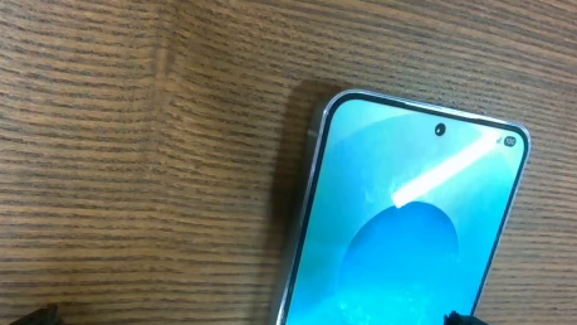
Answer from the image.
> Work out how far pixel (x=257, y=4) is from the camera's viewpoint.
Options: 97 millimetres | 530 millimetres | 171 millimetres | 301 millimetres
97 millimetres
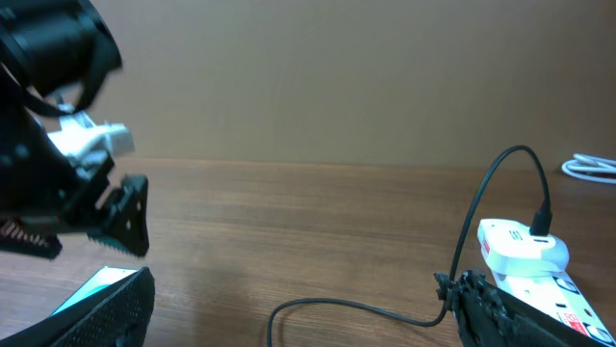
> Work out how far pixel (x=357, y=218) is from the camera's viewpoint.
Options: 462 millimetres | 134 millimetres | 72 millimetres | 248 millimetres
462 millimetres
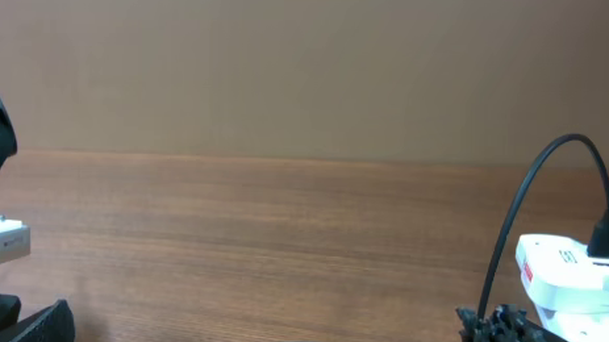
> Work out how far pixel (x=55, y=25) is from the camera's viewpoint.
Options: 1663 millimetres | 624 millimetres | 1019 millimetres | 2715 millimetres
624 millimetres
